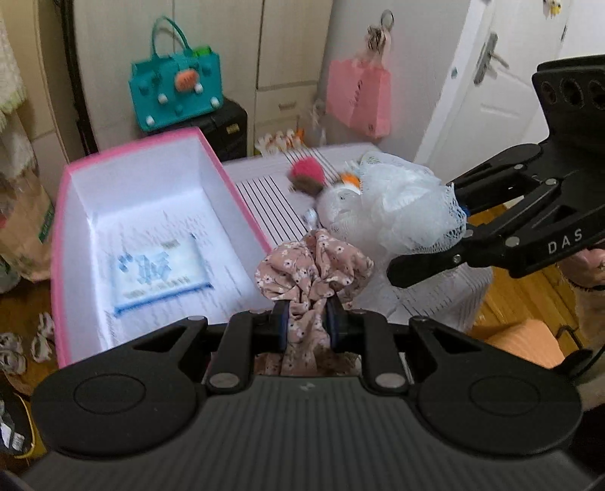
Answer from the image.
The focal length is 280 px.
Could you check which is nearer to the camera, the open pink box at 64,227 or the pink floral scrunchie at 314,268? pink floral scrunchie
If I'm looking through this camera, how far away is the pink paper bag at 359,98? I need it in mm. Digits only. 977
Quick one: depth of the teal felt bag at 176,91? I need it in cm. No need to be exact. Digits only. 71
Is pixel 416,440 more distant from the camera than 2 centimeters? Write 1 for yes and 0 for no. 1
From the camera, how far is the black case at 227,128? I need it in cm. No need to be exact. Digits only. 89
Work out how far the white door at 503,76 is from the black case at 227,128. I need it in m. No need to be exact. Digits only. 1.10
